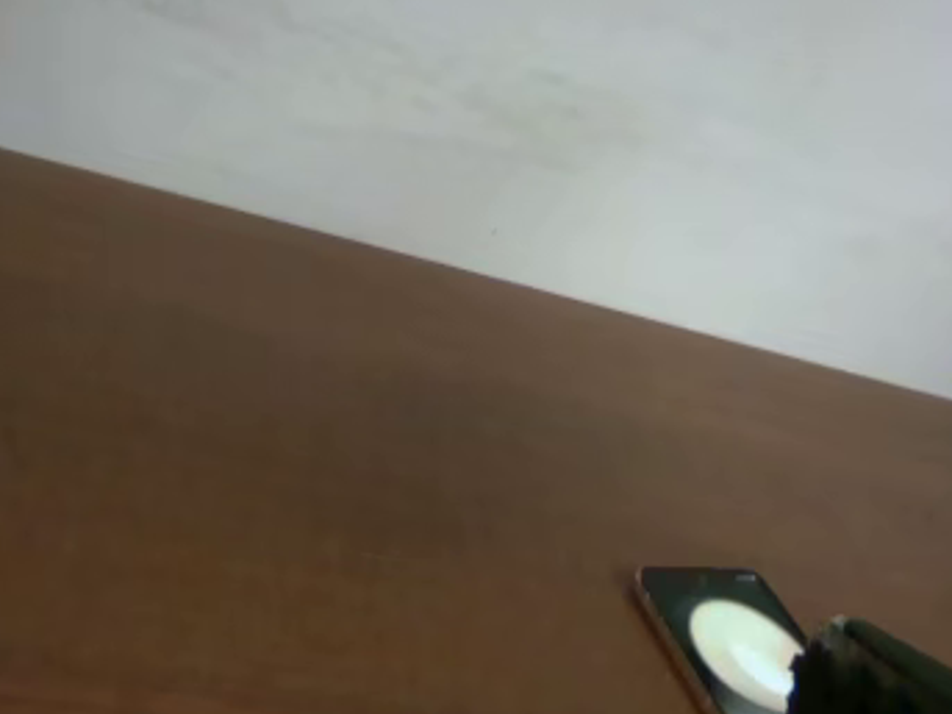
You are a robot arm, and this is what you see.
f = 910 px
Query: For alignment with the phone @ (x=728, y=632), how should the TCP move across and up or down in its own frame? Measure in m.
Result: right 0.141 metres and down 0.211 metres
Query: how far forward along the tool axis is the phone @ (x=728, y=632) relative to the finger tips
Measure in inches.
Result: approx. 8.7 inches
